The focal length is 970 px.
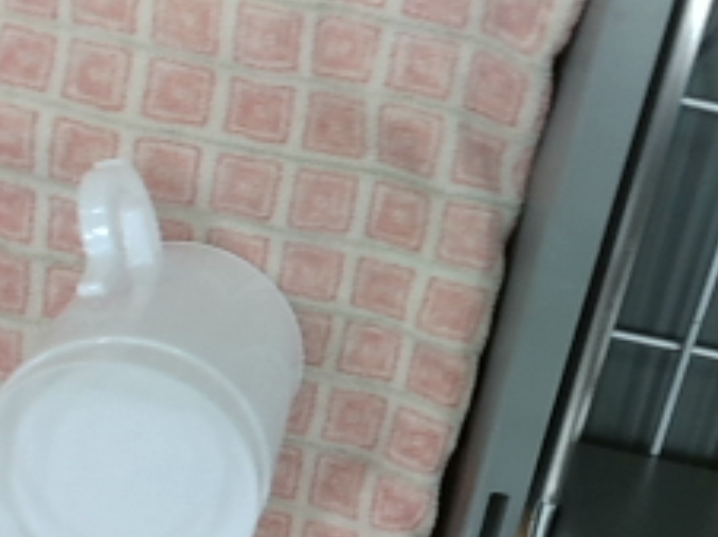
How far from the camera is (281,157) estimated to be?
27.9 cm

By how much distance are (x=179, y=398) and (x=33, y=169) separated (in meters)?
0.101

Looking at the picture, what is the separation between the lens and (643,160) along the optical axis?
0.248 m

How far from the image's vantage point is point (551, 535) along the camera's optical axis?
0.930 ft

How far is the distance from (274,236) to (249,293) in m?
0.019

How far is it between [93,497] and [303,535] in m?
0.091

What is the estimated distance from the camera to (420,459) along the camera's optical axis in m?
0.293

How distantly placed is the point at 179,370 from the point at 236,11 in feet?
0.344

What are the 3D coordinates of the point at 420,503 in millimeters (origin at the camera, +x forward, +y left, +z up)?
(296, -19, -72)

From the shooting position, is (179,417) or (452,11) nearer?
(179,417)

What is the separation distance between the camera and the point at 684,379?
0.352 m

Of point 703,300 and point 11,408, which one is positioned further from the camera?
point 703,300

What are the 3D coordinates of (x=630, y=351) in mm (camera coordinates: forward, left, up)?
(353, -100, -30)

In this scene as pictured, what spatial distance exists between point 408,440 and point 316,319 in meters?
0.046

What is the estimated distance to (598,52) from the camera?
0.794 ft

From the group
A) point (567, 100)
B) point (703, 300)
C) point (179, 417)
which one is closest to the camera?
point (179, 417)

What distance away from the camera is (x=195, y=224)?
0.286 metres

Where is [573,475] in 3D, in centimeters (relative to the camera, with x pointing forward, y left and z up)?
(31.5, -7.1, -6.8)

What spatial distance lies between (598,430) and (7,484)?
0.217 metres

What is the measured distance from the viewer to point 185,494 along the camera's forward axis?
0.224 meters

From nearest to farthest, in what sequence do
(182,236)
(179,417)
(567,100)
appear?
1. (179,417)
2. (567,100)
3. (182,236)

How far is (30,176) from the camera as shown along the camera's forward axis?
0.283 meters
